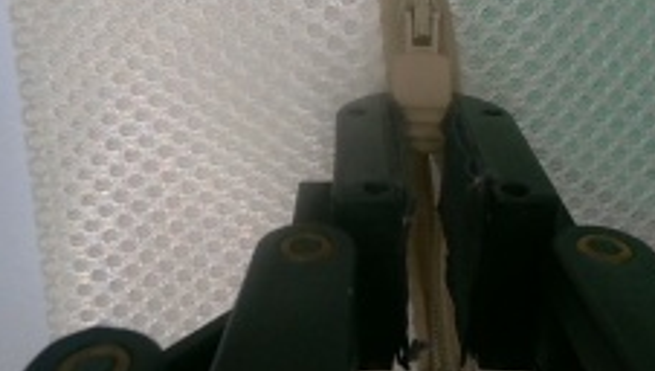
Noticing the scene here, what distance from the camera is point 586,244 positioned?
0.232 feet

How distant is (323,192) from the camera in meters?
0.089

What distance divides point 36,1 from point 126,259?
6.0 cm

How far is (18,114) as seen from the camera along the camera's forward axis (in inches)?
5.63

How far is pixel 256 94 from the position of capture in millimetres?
136

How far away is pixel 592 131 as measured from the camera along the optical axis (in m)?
0.131

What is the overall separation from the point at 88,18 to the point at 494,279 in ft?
0.346

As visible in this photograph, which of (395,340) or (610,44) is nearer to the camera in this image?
(395,340)

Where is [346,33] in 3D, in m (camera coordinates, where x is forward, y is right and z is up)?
(0.130, 0.004, 0.032)

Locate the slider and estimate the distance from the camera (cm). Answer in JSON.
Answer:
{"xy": [418, 15], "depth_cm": 11.1}

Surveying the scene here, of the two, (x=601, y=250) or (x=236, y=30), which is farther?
(x=236, y=30)

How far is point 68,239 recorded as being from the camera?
0.472 ft

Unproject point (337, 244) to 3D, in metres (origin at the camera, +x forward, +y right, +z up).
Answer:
(0.074, 0.001, -0.007)

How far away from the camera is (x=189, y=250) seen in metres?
0.143

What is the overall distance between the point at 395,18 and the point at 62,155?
0.260ft

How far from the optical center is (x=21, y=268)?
0.487ft
